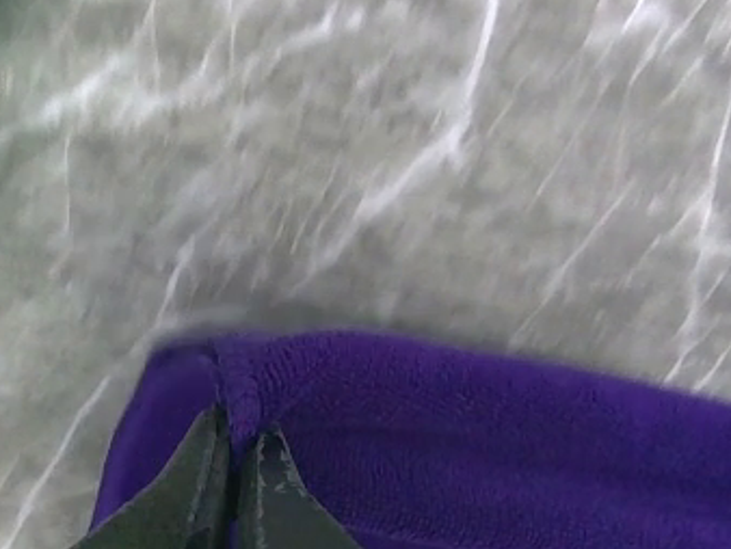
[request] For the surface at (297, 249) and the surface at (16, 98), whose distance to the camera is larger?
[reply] the surface at (297, 249)
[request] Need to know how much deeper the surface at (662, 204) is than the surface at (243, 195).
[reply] approximately 2.7 inches
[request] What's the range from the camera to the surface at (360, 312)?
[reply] approximately 11.1 inches
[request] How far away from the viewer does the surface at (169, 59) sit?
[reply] approximately 9.6 inches
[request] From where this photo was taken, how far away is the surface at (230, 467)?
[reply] approximately 4.6 inches
